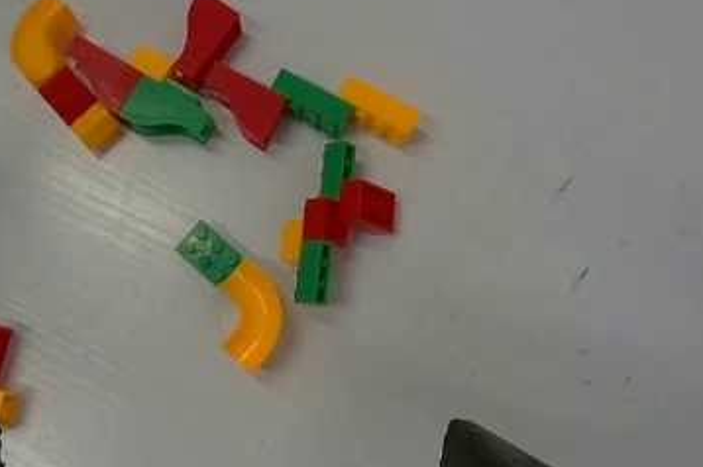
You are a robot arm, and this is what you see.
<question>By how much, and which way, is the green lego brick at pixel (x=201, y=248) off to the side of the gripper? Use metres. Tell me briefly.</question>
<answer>That's 0.013 m left.</answer>
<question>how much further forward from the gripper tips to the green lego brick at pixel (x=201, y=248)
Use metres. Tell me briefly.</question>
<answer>0.138 m more.</answer>
